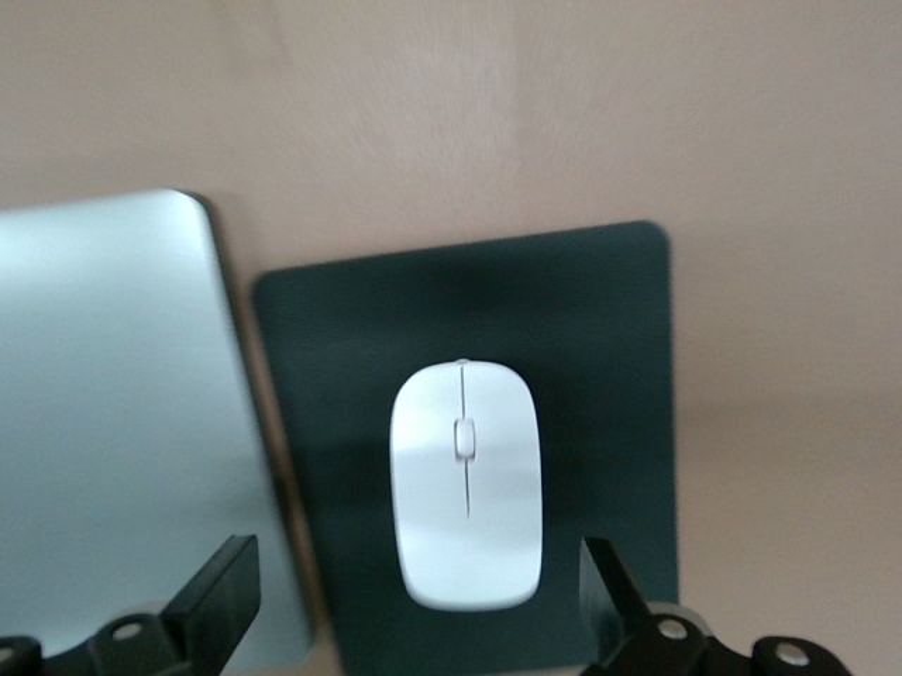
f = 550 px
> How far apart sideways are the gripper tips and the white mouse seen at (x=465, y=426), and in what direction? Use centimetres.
1.4 centimetres right
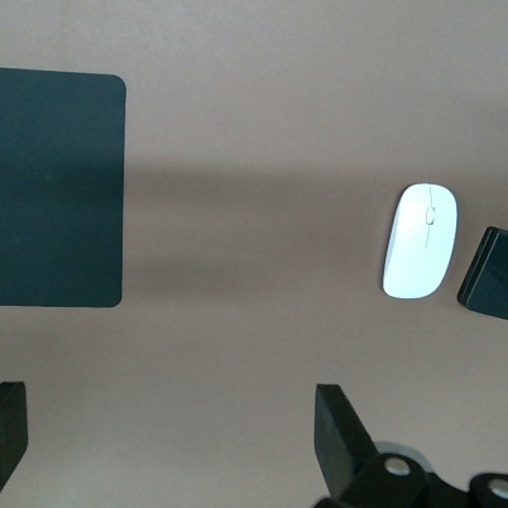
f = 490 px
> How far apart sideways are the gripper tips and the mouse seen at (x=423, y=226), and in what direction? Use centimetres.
20.8 centimetres right
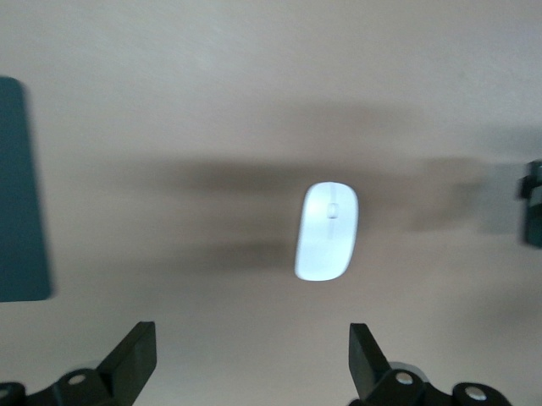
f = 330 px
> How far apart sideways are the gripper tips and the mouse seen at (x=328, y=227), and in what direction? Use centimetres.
6.6 centimetres right
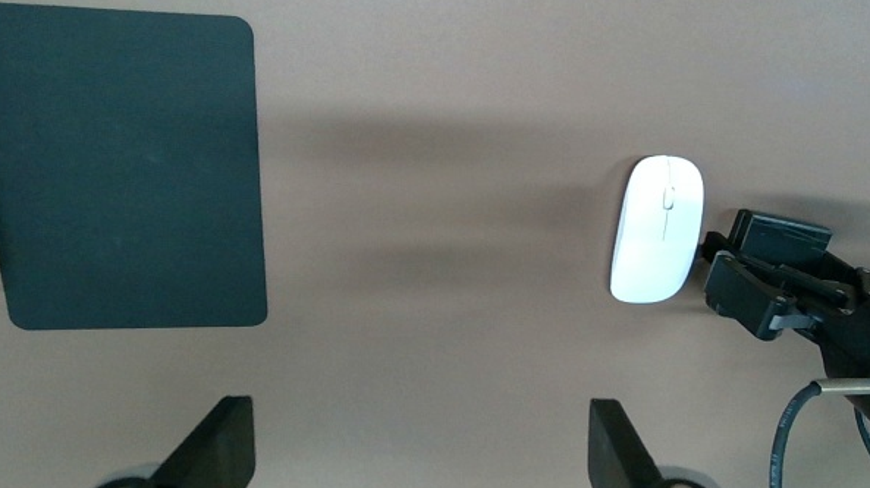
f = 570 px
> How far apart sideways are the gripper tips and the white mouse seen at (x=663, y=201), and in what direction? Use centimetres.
15.1 centimetres right
